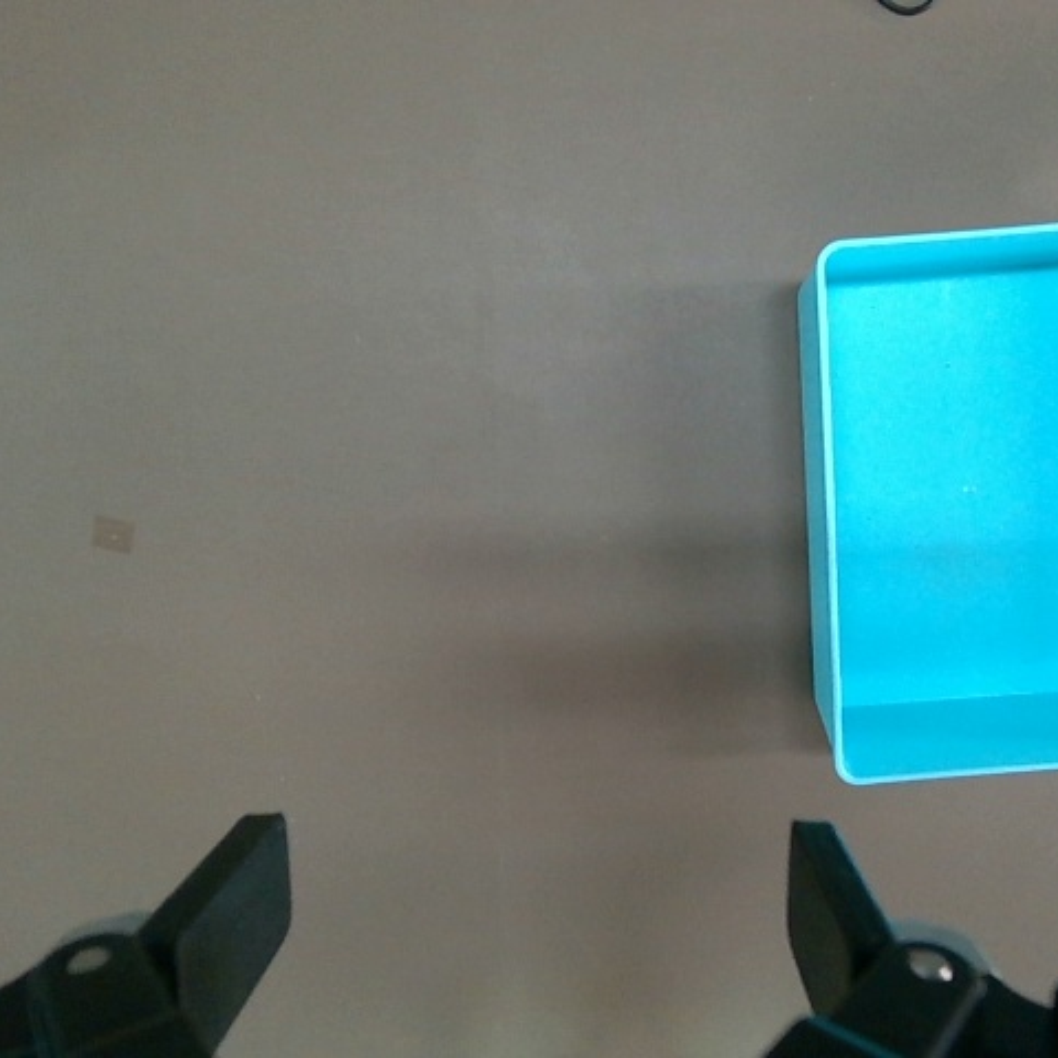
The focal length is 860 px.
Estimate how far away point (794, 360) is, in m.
0.58
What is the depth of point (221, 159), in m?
0.56
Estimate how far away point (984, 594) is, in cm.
60.6
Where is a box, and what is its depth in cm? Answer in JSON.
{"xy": [1030, 395], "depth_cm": 58.5}
